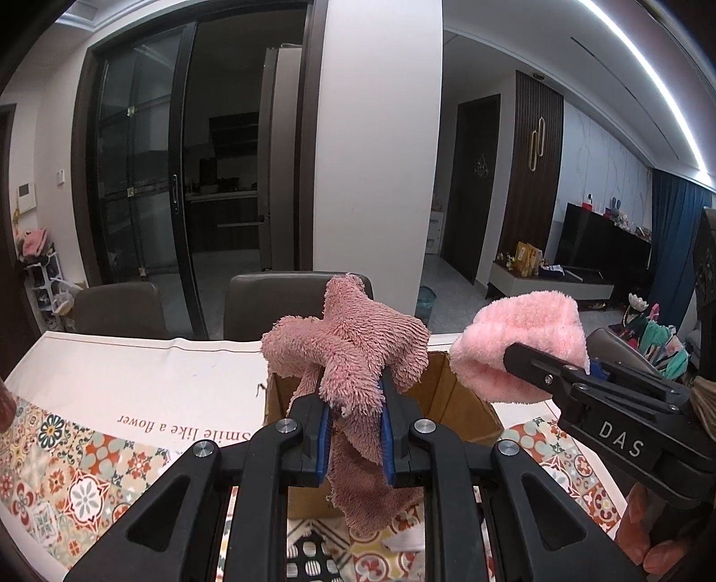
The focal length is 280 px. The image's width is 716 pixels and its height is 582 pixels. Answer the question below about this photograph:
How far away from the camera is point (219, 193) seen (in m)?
2.813

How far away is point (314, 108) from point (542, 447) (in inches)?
55.68

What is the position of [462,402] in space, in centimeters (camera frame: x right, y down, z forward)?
(13.5, 12.3, 31.1)

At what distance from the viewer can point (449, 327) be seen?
2046 millimetres

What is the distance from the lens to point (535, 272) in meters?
2.121

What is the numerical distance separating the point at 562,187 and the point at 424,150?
2058mm

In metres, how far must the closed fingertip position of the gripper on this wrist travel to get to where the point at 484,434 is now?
0.219

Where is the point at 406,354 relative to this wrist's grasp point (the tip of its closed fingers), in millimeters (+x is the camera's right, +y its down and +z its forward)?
(25, -10, 1)

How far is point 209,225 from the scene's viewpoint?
9.675 feet

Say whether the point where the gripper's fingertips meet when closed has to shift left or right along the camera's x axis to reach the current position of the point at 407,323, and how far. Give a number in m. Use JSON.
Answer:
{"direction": "right", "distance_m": 0.028}

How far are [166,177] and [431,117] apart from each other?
1.415 meters

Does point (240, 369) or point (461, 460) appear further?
point (240, 369)

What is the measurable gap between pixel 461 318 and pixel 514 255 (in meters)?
0.897

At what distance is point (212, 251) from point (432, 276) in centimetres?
268.1

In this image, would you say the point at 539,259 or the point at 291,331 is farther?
the point at 539,259

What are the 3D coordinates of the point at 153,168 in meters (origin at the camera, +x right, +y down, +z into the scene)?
(-1.112, -0.752, 1.074)

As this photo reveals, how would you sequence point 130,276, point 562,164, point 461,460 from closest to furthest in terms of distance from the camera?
point 461,460 → point 130,276 → point 562,164

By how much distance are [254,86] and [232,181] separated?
50.44 inches

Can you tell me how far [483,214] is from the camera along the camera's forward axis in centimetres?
254.1

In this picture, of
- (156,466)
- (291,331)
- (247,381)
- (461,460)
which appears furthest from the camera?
(247,381)

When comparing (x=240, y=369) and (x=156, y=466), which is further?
(x=240, y=369)

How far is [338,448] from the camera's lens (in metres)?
0.111

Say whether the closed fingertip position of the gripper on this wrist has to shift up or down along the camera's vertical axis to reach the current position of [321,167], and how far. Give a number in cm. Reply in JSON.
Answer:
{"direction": "up", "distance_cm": 67.0}

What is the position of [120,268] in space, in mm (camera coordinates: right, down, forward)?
(-1526, -235, 1298)

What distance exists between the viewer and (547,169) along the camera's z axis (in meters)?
1.937

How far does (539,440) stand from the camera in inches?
14.27

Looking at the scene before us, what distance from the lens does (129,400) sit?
14.76 inches
